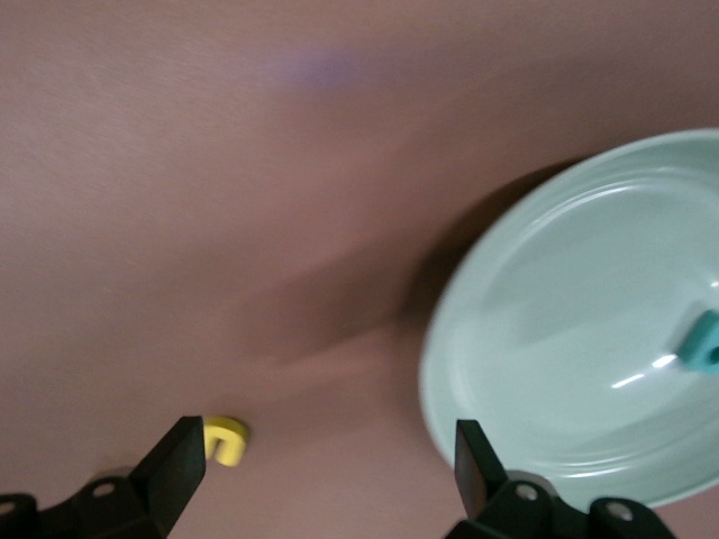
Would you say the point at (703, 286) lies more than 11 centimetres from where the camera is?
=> yes
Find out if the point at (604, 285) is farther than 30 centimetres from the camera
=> no
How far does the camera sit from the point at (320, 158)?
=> around 17.6 centimetres
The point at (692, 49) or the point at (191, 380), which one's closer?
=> the point at (692, 49)
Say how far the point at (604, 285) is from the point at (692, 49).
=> around 9.9 centimetres
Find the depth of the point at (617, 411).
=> around 23.1 centimetres
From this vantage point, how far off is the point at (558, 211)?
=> around 18.2 centimetres
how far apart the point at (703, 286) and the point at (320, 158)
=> around 18.9 centimetres
